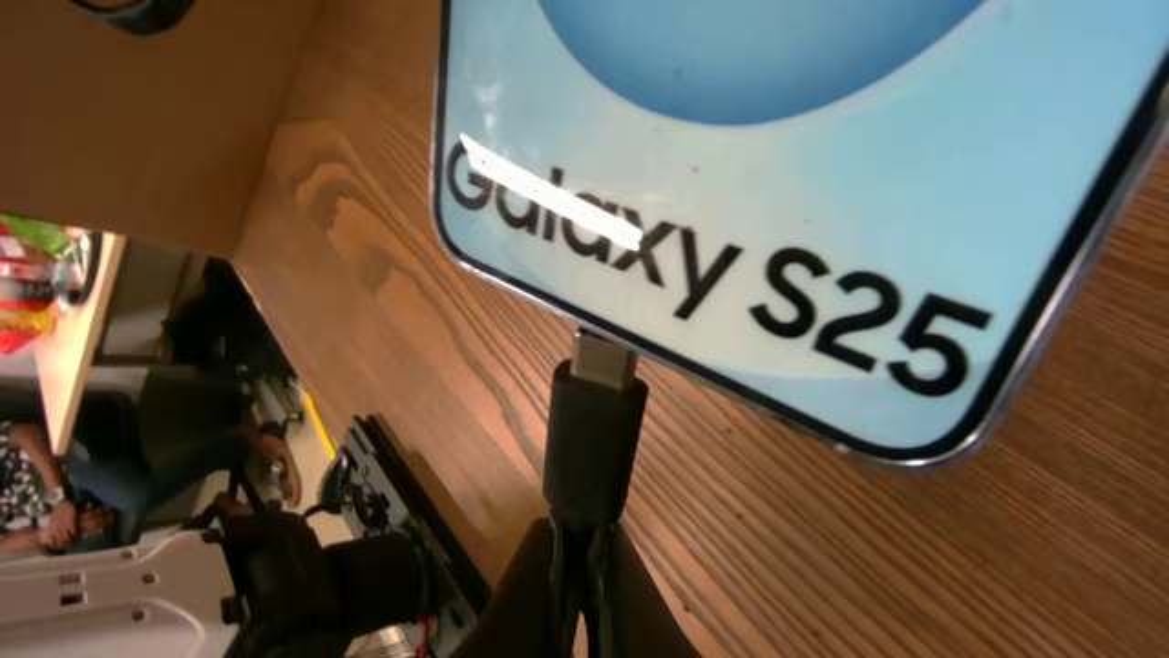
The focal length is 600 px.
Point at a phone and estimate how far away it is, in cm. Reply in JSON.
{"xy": [800, 189], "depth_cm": 5.2}
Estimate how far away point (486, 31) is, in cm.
6.8
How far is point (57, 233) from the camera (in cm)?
164.7
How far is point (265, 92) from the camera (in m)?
0.680
